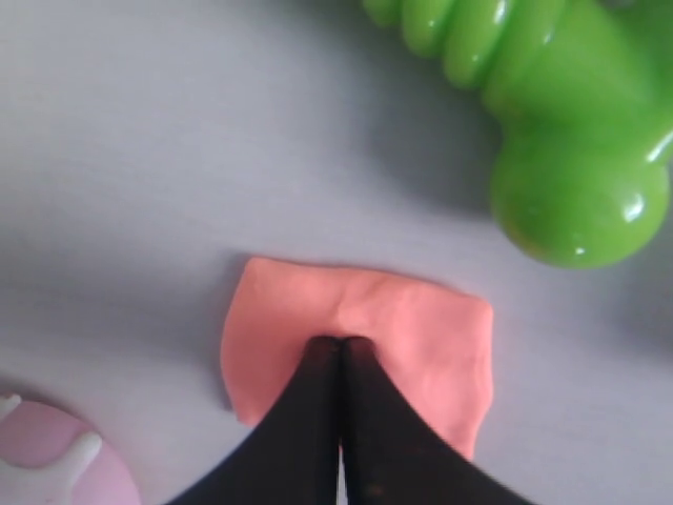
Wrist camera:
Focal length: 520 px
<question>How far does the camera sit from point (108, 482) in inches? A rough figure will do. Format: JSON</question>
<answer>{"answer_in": 5}</answer>
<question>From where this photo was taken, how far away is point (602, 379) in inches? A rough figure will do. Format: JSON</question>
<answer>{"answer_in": 4}</answer>
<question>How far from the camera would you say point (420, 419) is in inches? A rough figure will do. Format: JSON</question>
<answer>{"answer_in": 3}</answer>
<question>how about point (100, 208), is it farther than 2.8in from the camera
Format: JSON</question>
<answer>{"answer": true}</answer>
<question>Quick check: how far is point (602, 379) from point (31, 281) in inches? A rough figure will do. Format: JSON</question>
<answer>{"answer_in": 5}</answer>
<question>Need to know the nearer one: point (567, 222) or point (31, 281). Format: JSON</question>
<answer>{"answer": "point (567, 222)"}</answer>
